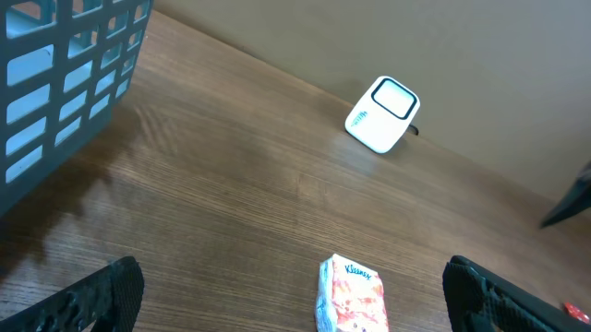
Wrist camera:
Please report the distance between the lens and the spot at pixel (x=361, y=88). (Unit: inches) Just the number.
23.9

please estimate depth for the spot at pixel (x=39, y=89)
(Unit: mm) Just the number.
158

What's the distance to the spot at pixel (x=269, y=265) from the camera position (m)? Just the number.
0.259

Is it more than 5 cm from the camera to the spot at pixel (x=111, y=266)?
yep

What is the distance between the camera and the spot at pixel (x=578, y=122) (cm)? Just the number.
62.3

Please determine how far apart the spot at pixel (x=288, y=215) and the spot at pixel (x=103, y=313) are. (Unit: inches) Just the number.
9.4

